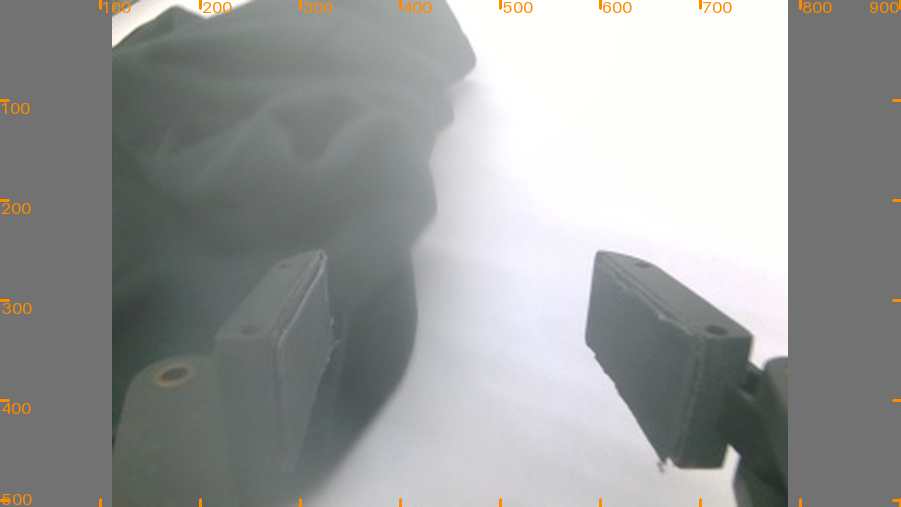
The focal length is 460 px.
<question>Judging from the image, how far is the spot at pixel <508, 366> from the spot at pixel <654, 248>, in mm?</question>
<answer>76 millimeters.</answer>
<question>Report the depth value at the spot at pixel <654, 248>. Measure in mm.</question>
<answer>184 millimeters.</answer>
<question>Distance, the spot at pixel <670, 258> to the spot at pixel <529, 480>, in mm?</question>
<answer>99 millimeters.</answer>
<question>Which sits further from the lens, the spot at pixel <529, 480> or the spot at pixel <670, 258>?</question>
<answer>The spot at pixel <670, 258>.</answer>
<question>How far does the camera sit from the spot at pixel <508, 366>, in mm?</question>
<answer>159 millimeters.</answer>
